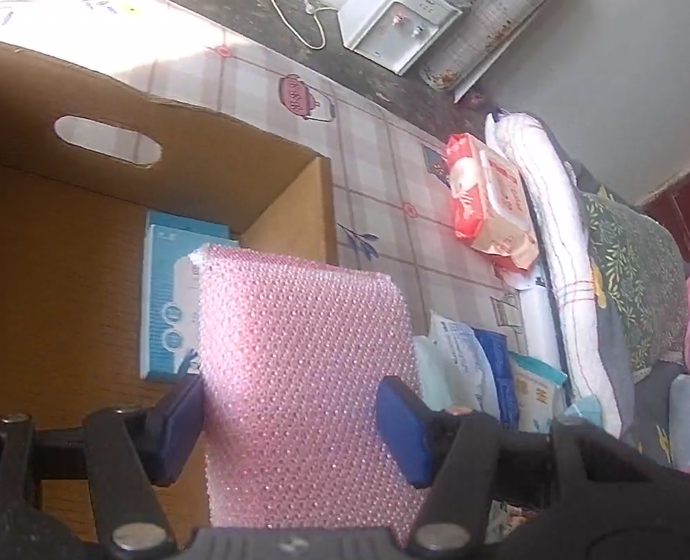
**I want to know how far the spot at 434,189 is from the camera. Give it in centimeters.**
About 64.4 centimeters from the camera.

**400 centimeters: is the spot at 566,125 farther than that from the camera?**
No.

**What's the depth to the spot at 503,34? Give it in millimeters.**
Maybe 1724 millimeters.

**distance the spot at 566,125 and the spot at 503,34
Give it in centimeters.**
That's roughly 78.5 centimeters.

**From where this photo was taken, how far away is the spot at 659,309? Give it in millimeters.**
The spot at 659,309 sits about 754 millimeters away.

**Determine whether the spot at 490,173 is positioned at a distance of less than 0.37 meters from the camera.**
No.

